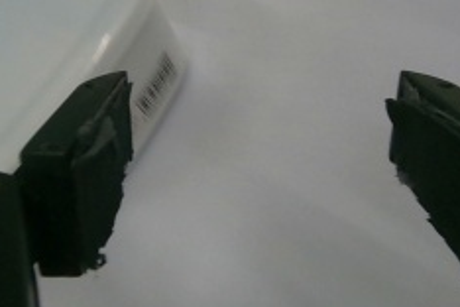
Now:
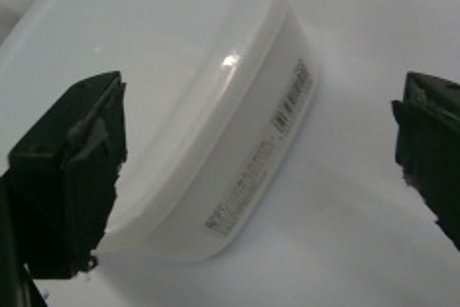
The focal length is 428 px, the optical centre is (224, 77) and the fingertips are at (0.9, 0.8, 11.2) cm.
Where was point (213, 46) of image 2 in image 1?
[85, 34]
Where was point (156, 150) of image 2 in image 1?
[23, 121]
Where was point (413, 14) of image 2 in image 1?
[273, 25]
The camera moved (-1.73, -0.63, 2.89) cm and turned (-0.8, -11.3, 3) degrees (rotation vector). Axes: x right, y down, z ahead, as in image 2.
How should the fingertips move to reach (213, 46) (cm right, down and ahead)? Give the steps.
Same point in image 1: (85, 34)
Lens distortion: small
Corrected for the turn = (85, 34) rotated by (0.8, 11.3, -3) degrees = (172, 35)
Parallax in x = 172 - 213 = -41 px
Pixels from centre = 172 - 224 = -52 px
Depth = (focal length · move right - pixels from centre · move ahead) / parallax = (428 · (-1.73) - (-52) · 2.89) / (-41) = (-740.44 - (-150.28)) / (-41) = -590.16 / (-41) = 14.4 cm
Right of the camera = (x - centre x) · depth / focal length = (213 - 224) · 14.4 / 428 = -0.4 cm
Down from the camera = (y - centre y) · depth / focal length = (46 - 77) · 14.4 / 428 = -1.0 cm
From the fingertips = (right, down, depth) - fingertips = (-0.4, -1.0, 14.4) - (0.9, 0.8, 11.2) = (-1.3, -1.8, 3.2) cm
Would the fingertips close on that exact spot? no
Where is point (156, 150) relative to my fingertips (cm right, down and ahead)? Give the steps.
Same point in image 1: (23, 121)
Lens distortion: small
Corrected for the turn = (23, 121) rotated by (0.8, 11.3, -3) degrees = (121, 120)
Parallax in x = 121 - 156 = -35 px
Pixels from centre = 121 - 224 = -103 px
Depth = (focal length · move right - pixels from centre · move ahead) / parallax = (428 · (-1.73) - (-103) · 2.89) / (-35) = (-740.44 - (-297.67)) / (-35) = -442.77 / (-35) = 12.7 cm
Right of the camera = (x - centre x) · depth / focal length = (156 - 224) · 12.7 / 428 = -2.0 cm
Down from the camera = (y - centre y) · depth / focal length = (150 - 77) · 12.7 / 428 = 2.2 cm
From the fingertips = (right, down, depth) - fingertips = (-2.0, 2.2, 12.7) - (0.9, 0.8, 11.2) = (-2.9, 1.4, 1.5) cm
Would the fingertips close on that exact spot? maybe
